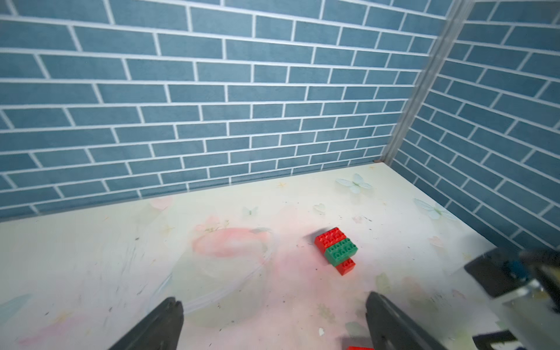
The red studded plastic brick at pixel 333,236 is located 35.6 cm from the end effector's fingertips.
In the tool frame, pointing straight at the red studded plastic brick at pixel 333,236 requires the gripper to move down.
